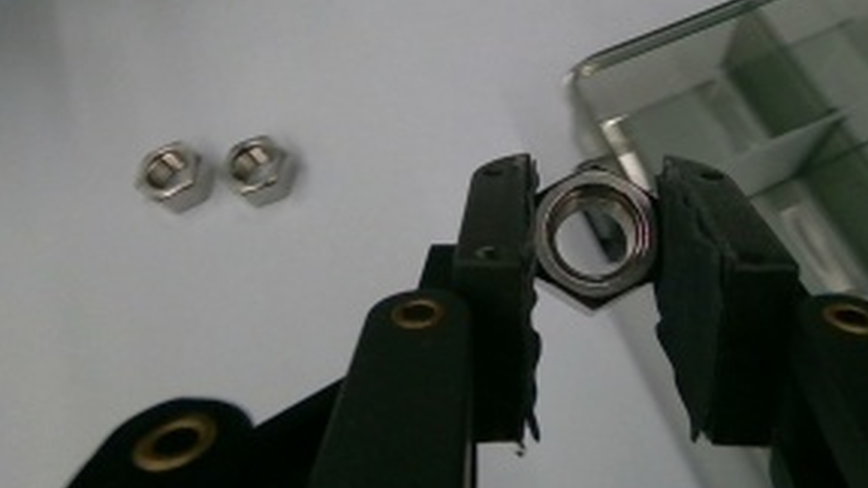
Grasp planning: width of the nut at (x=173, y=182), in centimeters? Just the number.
2.4
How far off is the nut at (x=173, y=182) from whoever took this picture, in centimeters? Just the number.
22.9
